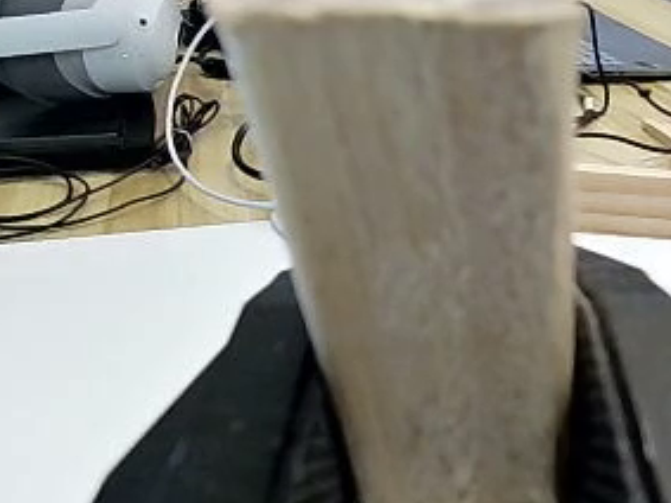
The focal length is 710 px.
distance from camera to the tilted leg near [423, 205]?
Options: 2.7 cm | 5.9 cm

5.9 cm

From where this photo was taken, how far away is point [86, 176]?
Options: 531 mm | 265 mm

531 mm

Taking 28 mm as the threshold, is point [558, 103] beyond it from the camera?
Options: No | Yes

Yes

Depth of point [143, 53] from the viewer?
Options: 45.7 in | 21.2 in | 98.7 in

21.2 in

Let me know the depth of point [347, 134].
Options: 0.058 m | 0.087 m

0.058 m

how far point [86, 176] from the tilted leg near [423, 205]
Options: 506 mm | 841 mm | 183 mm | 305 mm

506 mm

